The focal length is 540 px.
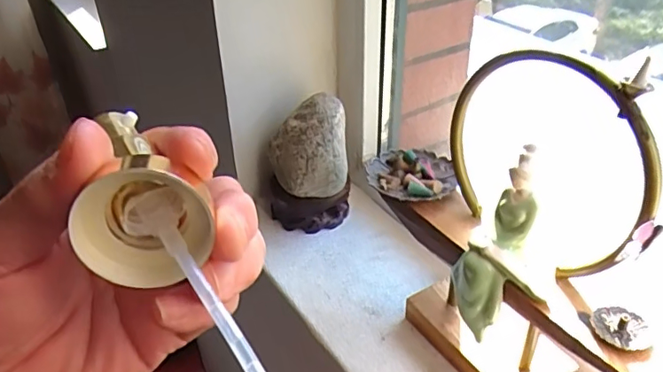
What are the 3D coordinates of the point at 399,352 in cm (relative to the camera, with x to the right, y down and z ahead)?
(5.9, 14.5, 47.4)

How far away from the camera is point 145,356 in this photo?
0.196m

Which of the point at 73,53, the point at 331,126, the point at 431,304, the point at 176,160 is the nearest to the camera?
the point at 176,160

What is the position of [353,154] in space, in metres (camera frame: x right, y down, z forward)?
(0.026, -0.038, 0.646)

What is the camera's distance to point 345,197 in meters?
0.614

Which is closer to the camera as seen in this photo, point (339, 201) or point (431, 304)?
point (431, 304)

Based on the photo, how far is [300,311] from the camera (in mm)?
512

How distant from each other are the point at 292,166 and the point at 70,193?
41.0cm

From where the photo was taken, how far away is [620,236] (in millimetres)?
911

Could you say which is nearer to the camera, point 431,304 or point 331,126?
point 431,304

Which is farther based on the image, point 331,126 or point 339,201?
point 339,201

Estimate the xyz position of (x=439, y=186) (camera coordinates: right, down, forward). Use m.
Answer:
(0.091, 0.000, 0.460)

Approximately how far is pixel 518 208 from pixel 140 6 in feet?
2.111

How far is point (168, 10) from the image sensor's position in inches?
28.95

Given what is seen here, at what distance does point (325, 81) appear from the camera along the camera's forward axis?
613 millimetres

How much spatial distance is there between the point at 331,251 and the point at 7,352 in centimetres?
41.5

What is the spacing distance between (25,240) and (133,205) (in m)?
0.033

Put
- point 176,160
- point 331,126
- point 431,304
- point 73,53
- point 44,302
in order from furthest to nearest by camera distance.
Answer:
point 73,53 > point 331,126 > point 431,304 > point 44,302 > point 176,160

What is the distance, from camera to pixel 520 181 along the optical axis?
0.361 m

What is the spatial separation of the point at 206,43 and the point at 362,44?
30.9cm

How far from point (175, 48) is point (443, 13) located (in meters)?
0.456

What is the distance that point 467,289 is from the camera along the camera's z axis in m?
0.402

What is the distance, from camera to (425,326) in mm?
476
